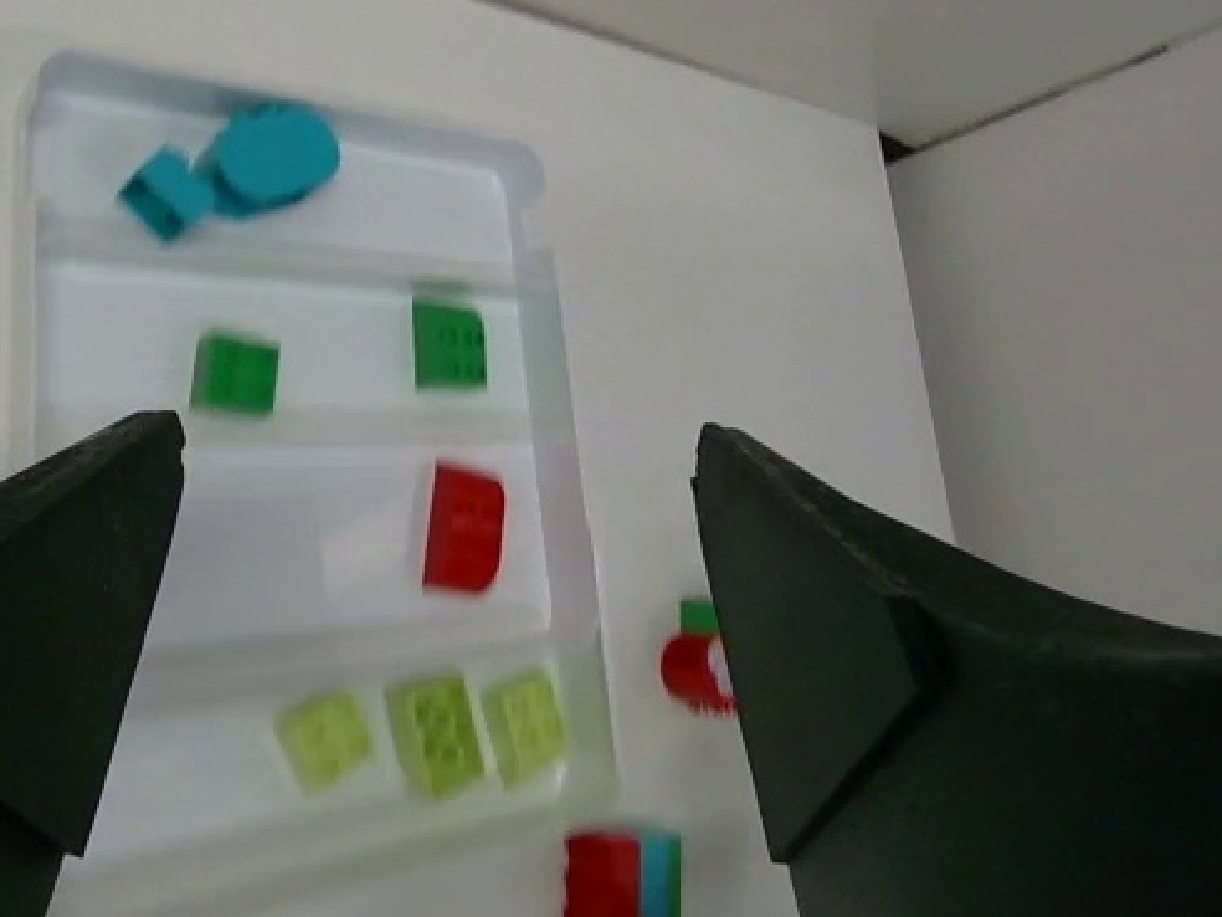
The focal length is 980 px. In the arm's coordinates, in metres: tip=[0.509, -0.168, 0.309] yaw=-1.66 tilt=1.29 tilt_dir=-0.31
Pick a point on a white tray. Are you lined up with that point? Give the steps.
White tray: pixel (291, 597)
Where the gripper would land if it went straight down: (17, 572)
Error right in the picture ≈ 0.114 m
Error up in the picture ≈ -0.004 m
Picture right, in the arm's axes = (cos(yaw), sin(yaw)) = (cos(-1.66), sin(-1.66)) = (-0.089, -0.996)
Picture up, in the arm's axes = (-sin(yaw), cos(yaw)) = (0.996, -0.089)
Move = error right × picture right + error up × picture up = 0.114 × (-0.089, -0.996) + (-0.004) × (0.996, -0.089) = (-0.014, -0.113) m
New position = tip + move = (0.509, -0.168) + (-0.014, -0.113) = (0.495, -0.281) m
Length of the move = √((-0.014)² + (-0.113)²) = 0.114 m
Lined up (within 0.02 m)? 0.114 ≥ 0.02, so no
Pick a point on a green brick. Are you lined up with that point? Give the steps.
Green brick: pixel (430, 709)
Where the gripper would land if it went straight down: (17, 572)
Error right in the picture ≈ 0.176 m
Error up in the picture ≈ -0.051 m
Picture right, in the arm's axes = (cos(yaw), sin(yaw)) = (cos(-1.66), sin(-1.66)) = (-0.089, -0.996)
Picture up, in the arm's axes = (-sin(yaw), cos(yaw)) = (0.996, -0.089)
Move = error right × picture right + error up × picture up = 0.176 × (-0.089, -0.996) + (-0.051) × (0.996, -0.089) = (-0.066, -0.171) m
New position = tip + move = (0.509, -0.168) + (-0.066, -0.171) = (0.443, -0.339) m
Length of the move = √((-0.066)² + (-0.171)²) = 0.183 m
Lined up (within 0.02 m)? 0.183 ≥ 0.02, so no
